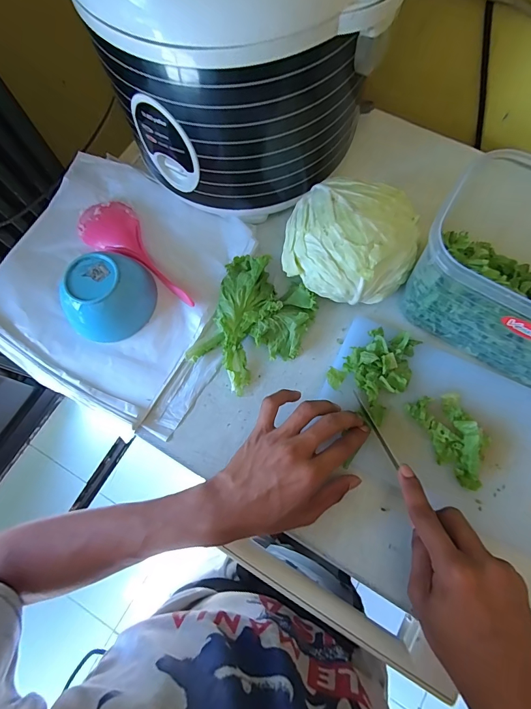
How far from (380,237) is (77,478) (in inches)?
57.86

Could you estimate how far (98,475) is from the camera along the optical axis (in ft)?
4.39

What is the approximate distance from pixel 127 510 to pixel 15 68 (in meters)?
0.73

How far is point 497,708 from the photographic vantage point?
0.782 feet

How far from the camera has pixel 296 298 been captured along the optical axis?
396 mm

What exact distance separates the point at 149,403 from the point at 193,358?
0.07 m

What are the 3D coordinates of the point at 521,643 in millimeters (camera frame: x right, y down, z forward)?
(176, 198, 254)

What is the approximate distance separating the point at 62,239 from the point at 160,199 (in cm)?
12.6

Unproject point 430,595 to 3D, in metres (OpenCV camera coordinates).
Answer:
(0.122, 0.178, 0.273)

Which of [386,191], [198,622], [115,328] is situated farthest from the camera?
[115,328]

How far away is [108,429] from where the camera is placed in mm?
1450

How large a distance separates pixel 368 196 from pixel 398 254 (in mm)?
63

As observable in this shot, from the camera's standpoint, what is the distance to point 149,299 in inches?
16.55

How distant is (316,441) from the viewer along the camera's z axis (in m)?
0.32

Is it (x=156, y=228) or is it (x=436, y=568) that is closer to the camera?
(x=436, y=568)

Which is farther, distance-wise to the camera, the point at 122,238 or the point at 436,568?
the point at 122,238

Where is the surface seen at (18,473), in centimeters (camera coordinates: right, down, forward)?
(-89.6, 43.2, 134.1)

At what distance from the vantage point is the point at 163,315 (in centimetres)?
41.6

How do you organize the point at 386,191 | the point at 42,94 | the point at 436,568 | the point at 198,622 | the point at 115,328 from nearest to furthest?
the point at 436,568 < the point at 198,622 < the point at 386,191 < the point at 115,328 < the point at 42,94

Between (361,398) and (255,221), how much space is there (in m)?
0.24

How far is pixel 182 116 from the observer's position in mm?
303

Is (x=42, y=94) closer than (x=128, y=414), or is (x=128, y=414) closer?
(x=128, y=414)

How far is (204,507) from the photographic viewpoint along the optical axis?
0.31m
